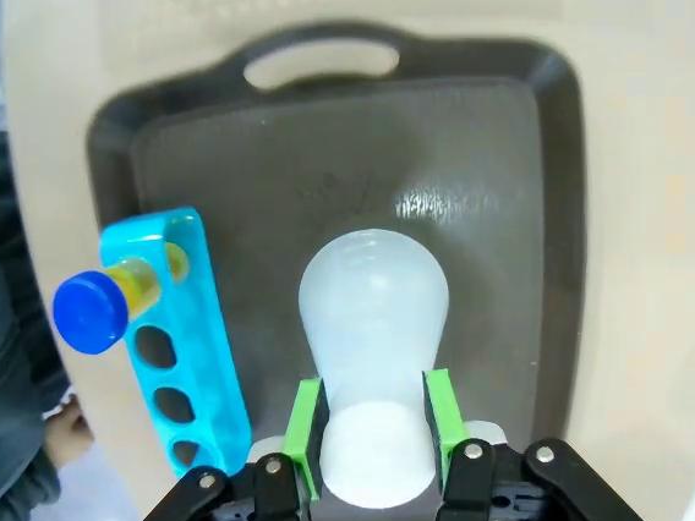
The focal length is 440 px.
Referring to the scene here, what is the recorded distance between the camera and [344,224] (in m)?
0.261

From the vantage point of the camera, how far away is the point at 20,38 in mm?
229

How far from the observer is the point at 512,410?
29.6cm

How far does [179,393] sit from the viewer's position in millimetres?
245

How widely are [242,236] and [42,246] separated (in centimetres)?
16.1

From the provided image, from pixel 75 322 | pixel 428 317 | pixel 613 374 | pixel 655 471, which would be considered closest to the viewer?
pixel 75 322

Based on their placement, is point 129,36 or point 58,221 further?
point 58,221

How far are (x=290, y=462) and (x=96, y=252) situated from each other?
24.1 centimetres

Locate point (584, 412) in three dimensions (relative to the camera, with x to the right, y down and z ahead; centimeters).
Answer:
(18.8, 11.8, 30.2)

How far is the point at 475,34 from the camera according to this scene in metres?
0.232

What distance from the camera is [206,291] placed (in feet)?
0.845

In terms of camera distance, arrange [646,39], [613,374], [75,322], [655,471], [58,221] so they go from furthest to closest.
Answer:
[655,471]
[613,374]
[58,221]
[646,39]
[75,322]

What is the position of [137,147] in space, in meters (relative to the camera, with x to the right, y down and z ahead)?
(-0.130, -0.072, 0.250)

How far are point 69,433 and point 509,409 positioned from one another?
45.8 centimetres

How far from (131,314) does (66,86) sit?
0.180 m

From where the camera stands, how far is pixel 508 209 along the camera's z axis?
25.6 centimetres

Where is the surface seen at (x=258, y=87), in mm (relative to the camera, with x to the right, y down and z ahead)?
(-50, -99, 238)

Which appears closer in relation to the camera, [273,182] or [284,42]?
[284,42]

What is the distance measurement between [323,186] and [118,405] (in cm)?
23.6

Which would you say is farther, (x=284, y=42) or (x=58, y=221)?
(x=58, y=221)

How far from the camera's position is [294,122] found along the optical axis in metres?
0.246

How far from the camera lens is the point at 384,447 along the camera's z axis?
4.71 inches

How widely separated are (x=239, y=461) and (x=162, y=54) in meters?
0.267
